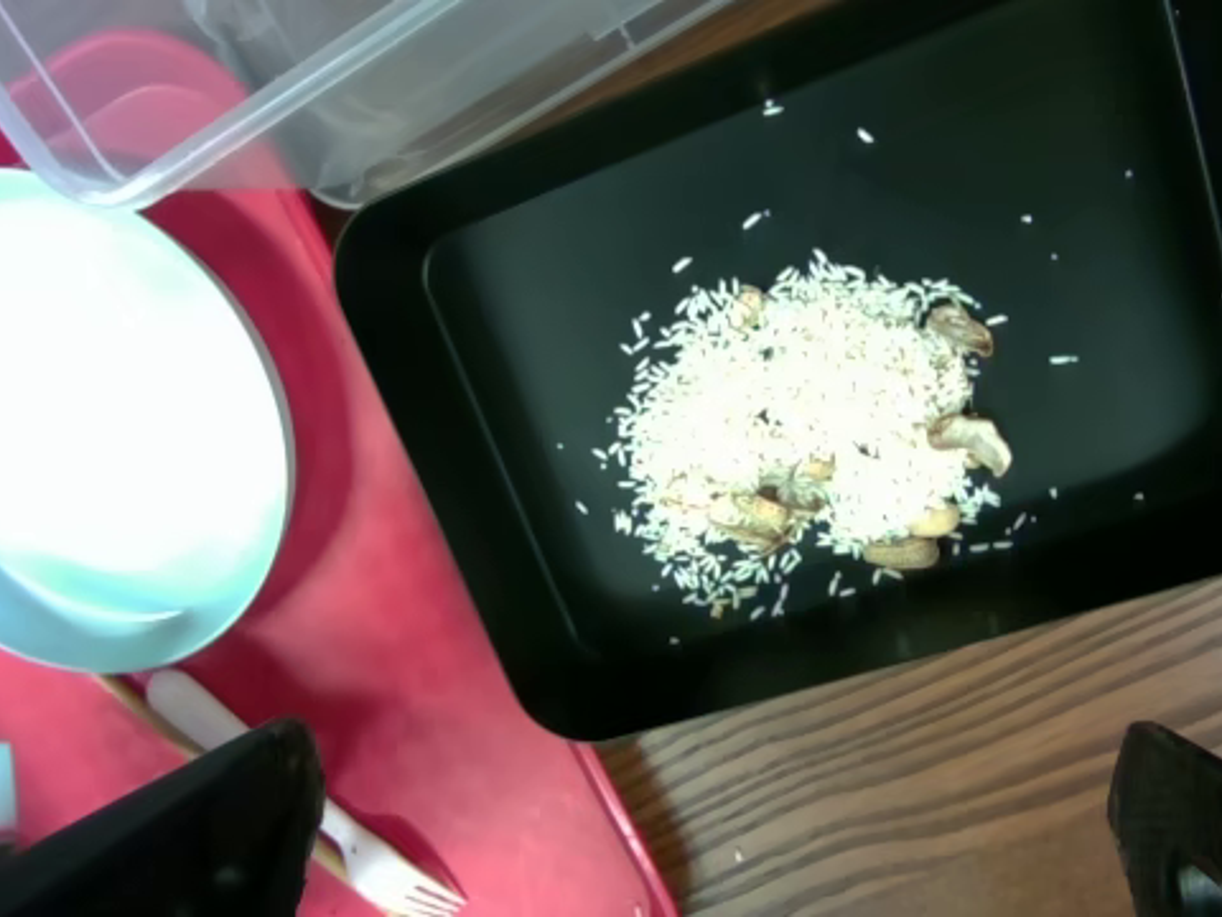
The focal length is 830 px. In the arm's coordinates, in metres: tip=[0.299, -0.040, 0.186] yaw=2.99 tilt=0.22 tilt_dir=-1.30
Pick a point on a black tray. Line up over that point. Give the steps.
Black tray: at (1182, 510)
Where the gripper would land: (768, 433)
Offset right in the picture ≈ 0.137 m
Offset up in the picture ≈ -0.023 m
Picture right, in the arm's axes = (cos(yaw), sin(yaw)) = (cos(2.99), sin(2.99)) = (-0.989, 0.151)
Picture up, in the arm's axes = (-sin(yaw), cos(yaw)) = (-0.151, -0.989)
Move = offset right × picture right + offset up × picture up = 0.137 × (-0.989, 0.151) + (-0.023) × (-0.151, -0.989) = (-0.132, 0.043) m
New position = tip + move = (0.299, -0.040) + (-0.132, 0.043) = (0.167, 0.003) m
Length of the move = √((-0.132)² + 0.043²) = 0.139 m
Lined up to begin with (within 0.02 m)? 0.139 ≥ 0.02, so no
